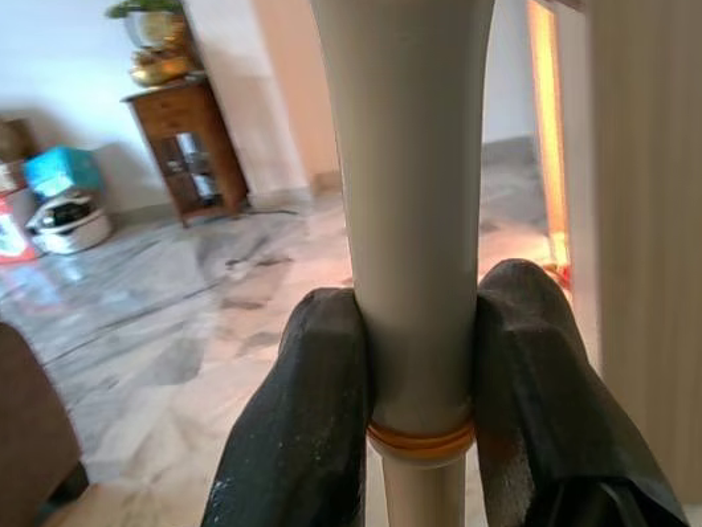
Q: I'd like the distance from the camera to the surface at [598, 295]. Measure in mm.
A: 721 mm
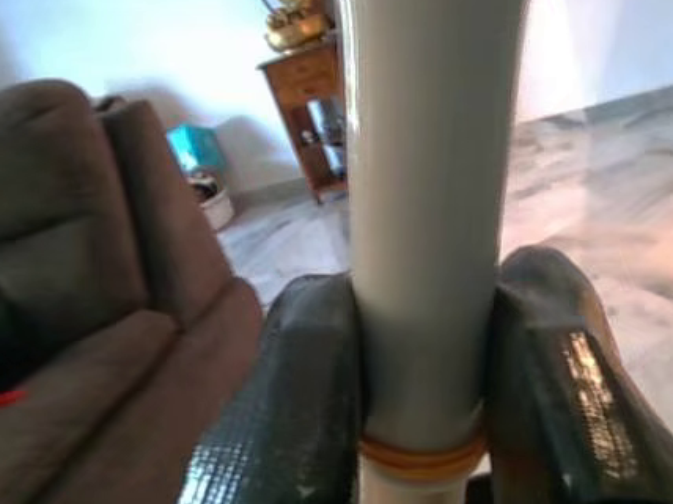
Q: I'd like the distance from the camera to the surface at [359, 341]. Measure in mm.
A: 90 mm
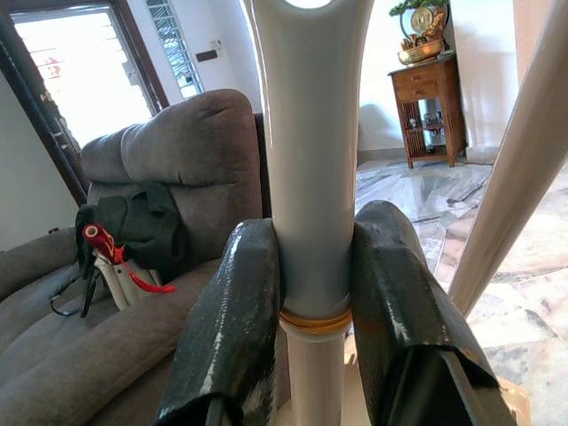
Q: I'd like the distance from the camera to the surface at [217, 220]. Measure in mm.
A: 851 mm
